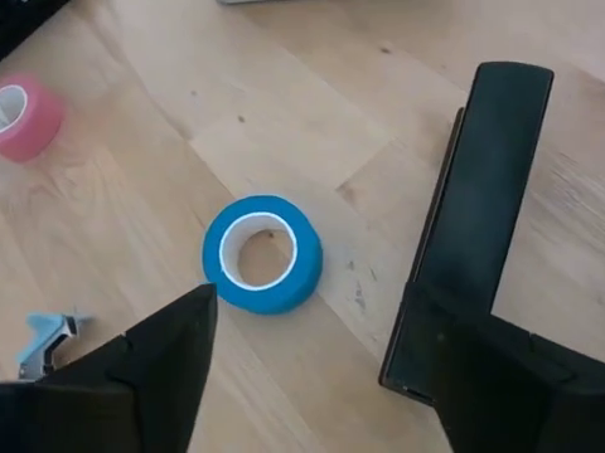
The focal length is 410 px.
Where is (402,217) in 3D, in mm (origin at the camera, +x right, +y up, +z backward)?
(54, 5, -227)

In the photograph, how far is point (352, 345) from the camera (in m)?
0.211

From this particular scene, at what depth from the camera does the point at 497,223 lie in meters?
0.166

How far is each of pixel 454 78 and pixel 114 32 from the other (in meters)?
0.268

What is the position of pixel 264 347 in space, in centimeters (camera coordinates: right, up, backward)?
(-2.1, -6.6, -21.9)

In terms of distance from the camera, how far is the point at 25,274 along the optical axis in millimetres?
266

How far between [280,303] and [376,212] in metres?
0.075

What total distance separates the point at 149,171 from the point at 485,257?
213 millimetres

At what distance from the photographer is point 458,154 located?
0.176 metres

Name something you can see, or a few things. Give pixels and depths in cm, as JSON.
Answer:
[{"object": "blue tape roll", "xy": [261, 252], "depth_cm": 23.7}, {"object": "stapler", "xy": [469, 239], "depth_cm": 16.7}]

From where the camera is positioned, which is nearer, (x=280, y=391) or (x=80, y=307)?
(x=280, y=391)

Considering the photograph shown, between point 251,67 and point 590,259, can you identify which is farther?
point 251,67

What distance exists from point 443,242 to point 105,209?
0.713ft

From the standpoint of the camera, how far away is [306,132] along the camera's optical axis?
25.7 centimetres

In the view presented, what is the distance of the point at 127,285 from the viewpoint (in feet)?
0.813

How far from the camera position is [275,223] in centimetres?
22.3

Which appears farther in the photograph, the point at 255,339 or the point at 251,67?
the point at 251,67

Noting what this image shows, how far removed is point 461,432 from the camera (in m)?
0.082
